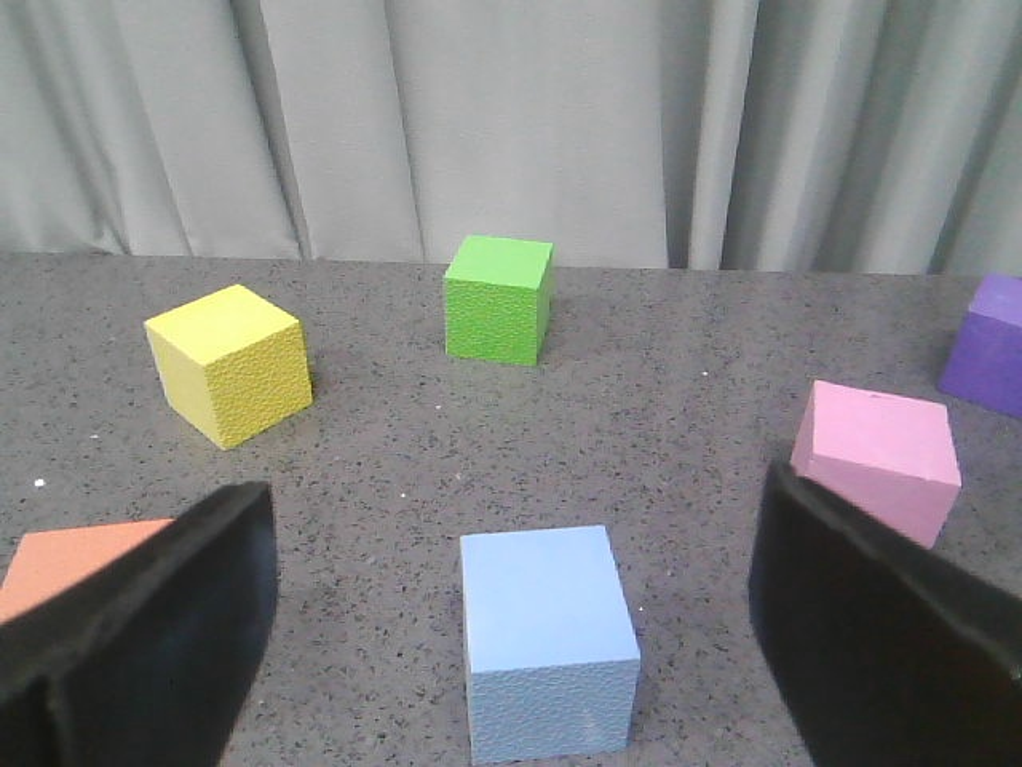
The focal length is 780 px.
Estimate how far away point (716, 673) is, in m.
0.335
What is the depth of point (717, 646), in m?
0.345
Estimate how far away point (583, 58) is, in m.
0.540
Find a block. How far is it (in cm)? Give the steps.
Pixel: (551, 647)
Endpoints: (465, 649), (634, 638)
Size in the image = sqrt((634 - 465)^2 + (649 - 638)^2) = 169 px
Real size ≈ 6.0 cm
Depth = focal length * real size / size in the image = 780 * 6.0 / 169 = 27.7 cm
